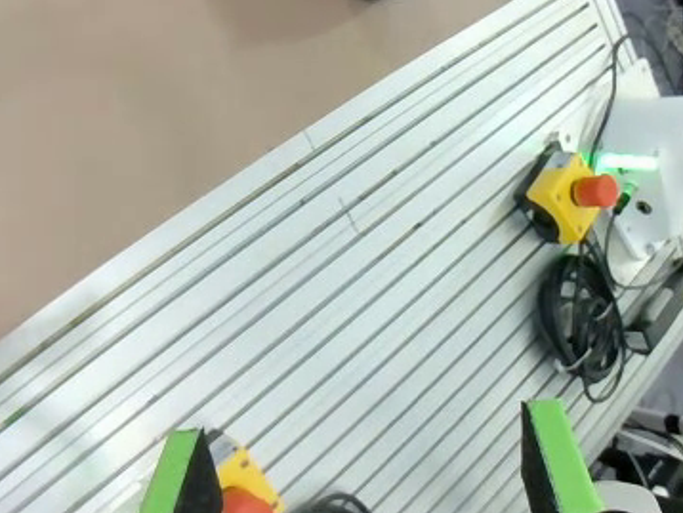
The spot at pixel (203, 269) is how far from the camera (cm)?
About 57.5 centimetres
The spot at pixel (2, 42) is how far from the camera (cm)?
About 35.1 centimetres
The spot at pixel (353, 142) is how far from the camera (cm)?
About 64.8 centimetres
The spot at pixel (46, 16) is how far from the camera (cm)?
About 36.4 centimetres
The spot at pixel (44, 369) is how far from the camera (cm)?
About 50.6 centimetres
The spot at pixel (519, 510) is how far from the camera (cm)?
About 80.4 centimetres
